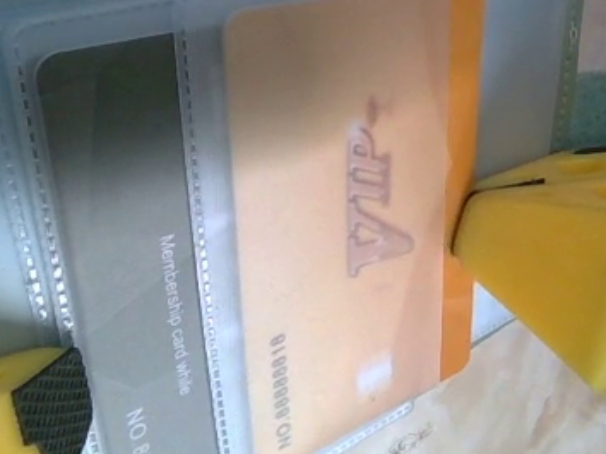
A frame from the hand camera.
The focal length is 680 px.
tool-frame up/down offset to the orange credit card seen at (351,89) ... 1.2 in up
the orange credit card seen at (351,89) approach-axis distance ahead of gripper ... 1.4 in
